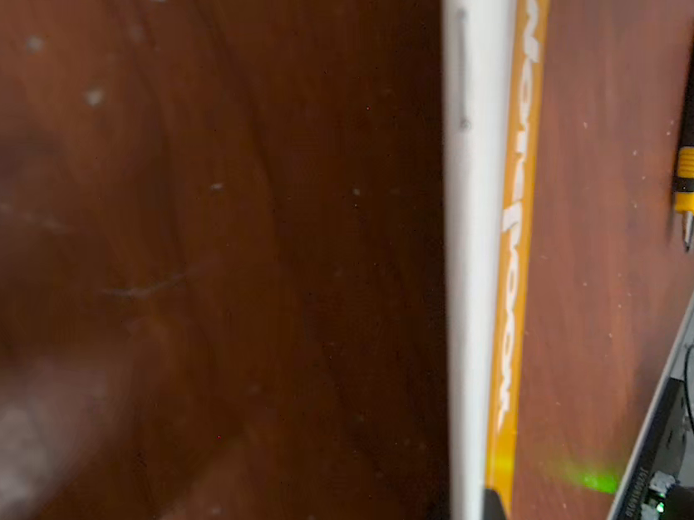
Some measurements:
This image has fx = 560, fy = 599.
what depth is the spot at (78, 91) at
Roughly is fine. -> Looks like 9cm.
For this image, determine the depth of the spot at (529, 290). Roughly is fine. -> Roughly 19cm from the viewpoint.
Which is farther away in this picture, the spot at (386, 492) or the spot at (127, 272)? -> Looks like the spot at (386, 492).
